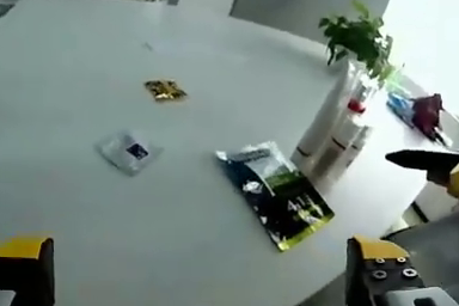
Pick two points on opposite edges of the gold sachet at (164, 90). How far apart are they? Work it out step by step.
Real size ~ 6.5 cm
Endpoints: (148, 90), (183, 90)
Size in pixels = 183 - 148 = 35 px
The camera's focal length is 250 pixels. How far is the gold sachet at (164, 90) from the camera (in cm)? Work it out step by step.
Distance = focal length * real size / size in pixels = 250 * 6.5 / 35 = 46.4 cm
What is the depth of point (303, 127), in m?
0.489
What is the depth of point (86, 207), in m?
0.230
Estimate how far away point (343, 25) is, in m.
0.918
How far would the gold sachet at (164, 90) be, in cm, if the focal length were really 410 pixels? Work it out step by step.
Distance = focal length * real size / size in pixels = 410 * 6.5 / 35 = 76.1 cm
